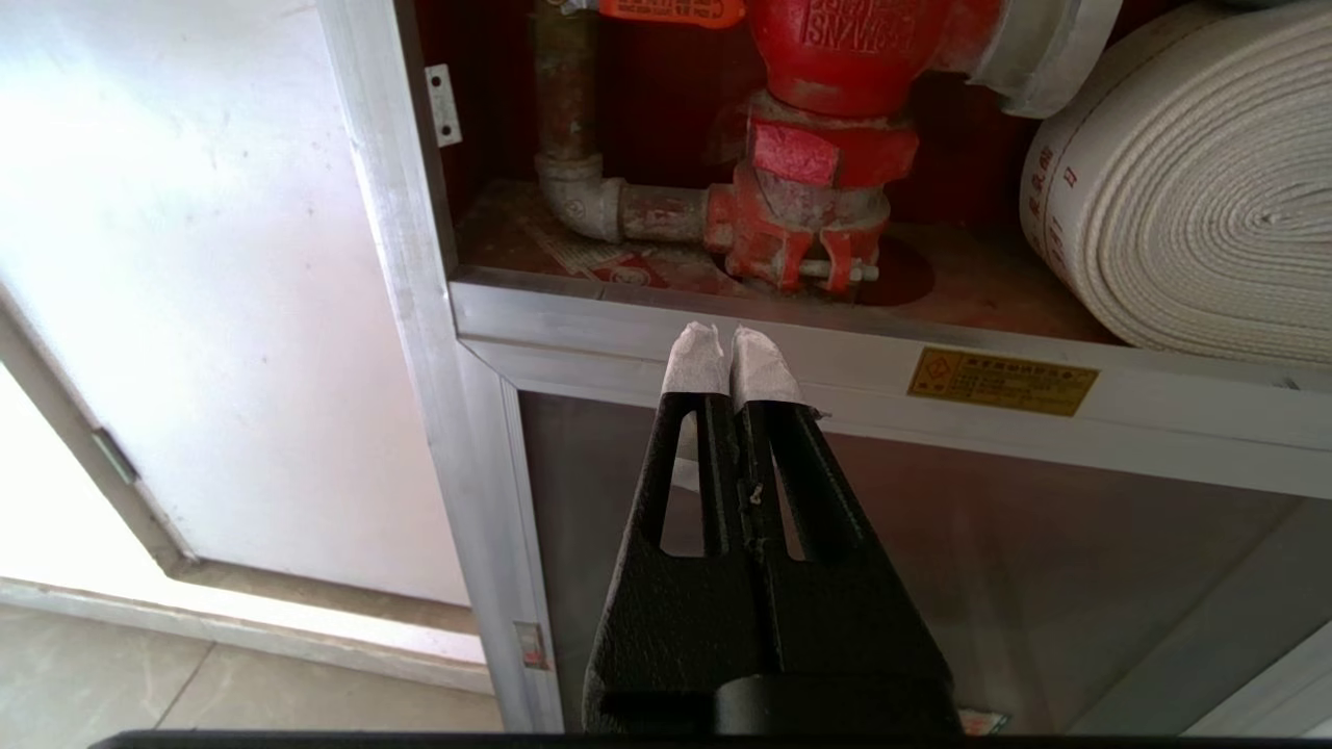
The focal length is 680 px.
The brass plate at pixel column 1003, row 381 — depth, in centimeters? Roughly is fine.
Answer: 37cm.
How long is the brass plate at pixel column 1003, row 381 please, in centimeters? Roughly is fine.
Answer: 9cm.
